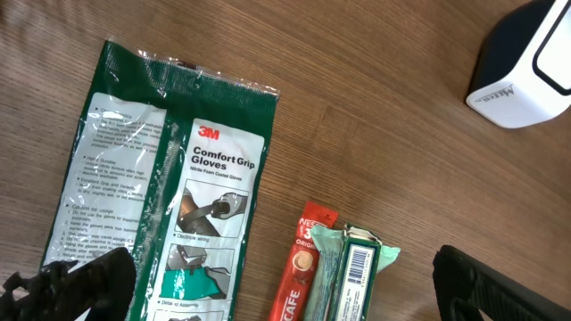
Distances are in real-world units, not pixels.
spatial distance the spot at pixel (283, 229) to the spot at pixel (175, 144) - 11.6 cm
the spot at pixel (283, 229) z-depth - 25.6 cm
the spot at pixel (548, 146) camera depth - 38.8 cm
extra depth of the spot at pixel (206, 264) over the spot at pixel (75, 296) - 15.0 cm
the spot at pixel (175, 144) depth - 21.6 cm
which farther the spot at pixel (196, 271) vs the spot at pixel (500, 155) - The spot at pixel (500, 155)
